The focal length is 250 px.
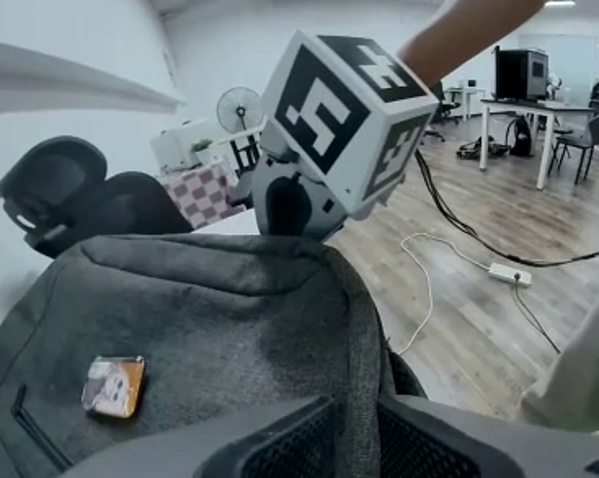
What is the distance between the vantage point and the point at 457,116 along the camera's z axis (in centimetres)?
408.5

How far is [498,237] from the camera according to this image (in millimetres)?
1232

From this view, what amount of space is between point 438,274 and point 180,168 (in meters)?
1.733

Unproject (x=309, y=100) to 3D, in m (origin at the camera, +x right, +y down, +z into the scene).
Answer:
(0.003, -0.074, 0.126)

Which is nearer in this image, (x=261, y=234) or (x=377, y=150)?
(x=377, y=150)

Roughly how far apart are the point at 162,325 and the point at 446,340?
3.285 ft

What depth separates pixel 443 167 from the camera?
246.8cm

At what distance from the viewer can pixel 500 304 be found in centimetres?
85.4

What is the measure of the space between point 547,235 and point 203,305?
1864 mm

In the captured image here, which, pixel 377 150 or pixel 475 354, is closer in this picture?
pixel 377 150

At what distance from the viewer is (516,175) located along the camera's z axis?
1885 mm

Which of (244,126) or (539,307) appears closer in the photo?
(539,307)

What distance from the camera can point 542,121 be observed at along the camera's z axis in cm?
227.5

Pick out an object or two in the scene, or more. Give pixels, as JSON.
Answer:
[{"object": "small label", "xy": [116, 385]}]

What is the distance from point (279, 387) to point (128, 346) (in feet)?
0.462

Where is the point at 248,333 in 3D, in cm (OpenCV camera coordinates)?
(-3.6, 6.3, 16.1)

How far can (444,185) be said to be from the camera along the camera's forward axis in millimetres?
2072

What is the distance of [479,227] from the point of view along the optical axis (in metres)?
1.380
